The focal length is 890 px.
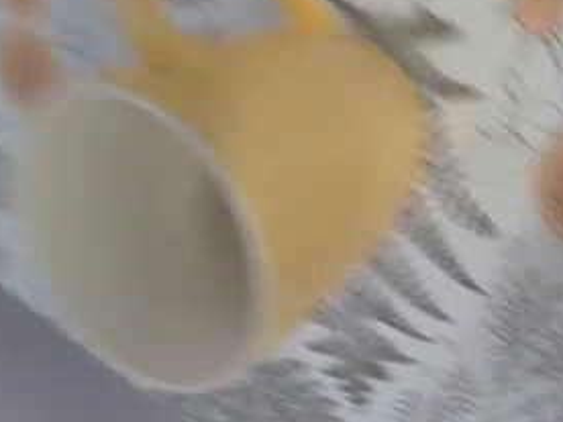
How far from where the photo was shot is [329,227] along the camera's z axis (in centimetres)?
21.8

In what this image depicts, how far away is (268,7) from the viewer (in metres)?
0.293

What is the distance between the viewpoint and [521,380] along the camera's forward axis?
0.290m

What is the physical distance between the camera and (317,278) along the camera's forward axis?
21.8 cm

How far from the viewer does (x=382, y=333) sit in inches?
12.50

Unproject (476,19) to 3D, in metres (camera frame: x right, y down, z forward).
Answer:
(0.056, -0.055, 0.252)

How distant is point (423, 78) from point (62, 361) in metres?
0.300

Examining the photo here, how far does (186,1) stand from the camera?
0.312 m

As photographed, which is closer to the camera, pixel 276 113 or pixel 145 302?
pixel 276 113

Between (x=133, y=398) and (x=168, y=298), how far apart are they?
23.2 centimetres

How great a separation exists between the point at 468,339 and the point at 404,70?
0.308 feet

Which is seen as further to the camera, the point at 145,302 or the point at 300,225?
the point at 145,302

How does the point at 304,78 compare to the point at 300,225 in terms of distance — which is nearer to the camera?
the point at 300,225

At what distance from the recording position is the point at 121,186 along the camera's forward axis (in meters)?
0.240

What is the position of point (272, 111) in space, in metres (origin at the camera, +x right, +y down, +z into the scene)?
(-0.002, -0.023, 0.211)

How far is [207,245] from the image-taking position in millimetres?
261

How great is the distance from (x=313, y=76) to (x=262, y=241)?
5.8 centimetres

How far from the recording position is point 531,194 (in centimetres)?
26.2

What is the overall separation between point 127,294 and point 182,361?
26 millimetres

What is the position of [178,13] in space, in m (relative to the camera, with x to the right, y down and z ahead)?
(-0.035, -0.068, 0.317)

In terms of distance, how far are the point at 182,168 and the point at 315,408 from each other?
0.140m
